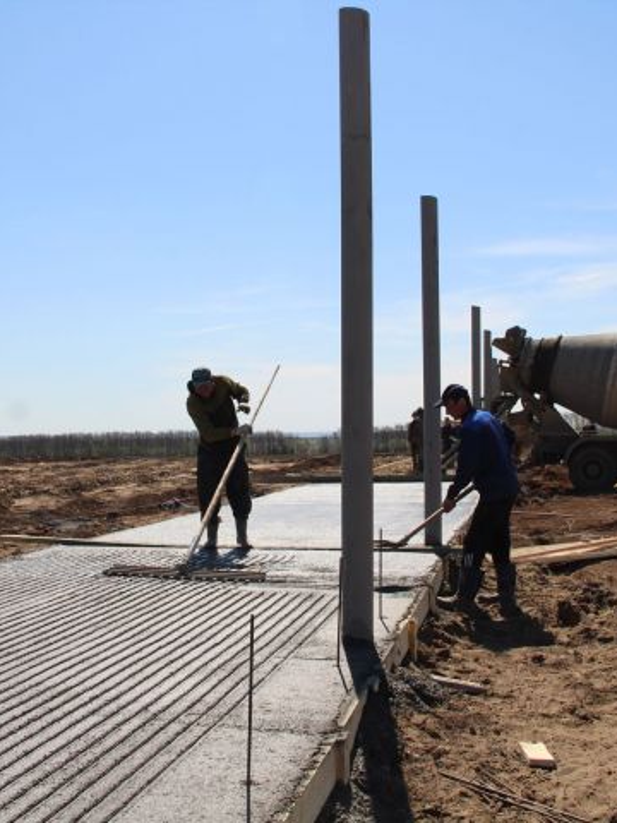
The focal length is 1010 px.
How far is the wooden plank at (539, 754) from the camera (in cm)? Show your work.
Opposite edges: (519, 742), (555, 766)
True size: about 18.4 cm
Size in pixels = sqrt((555 - 519)^2 + (766 - 742)^2) = 43 px
Distance = focal length * true size / size in pixels = 1010 * 18.4 / 43 = 432.2 cm
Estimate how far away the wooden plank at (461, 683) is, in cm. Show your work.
Opposite edges: (430, 677), (487, 689)
True size: about 30.4 cm
Size in pixels = sqrt((487 - 430)^2 + (689 - 677)^2) = 58 px
Distance = focal length * true size / size in pixels = 1010 * 30.4 / 58 = 529.4 cm
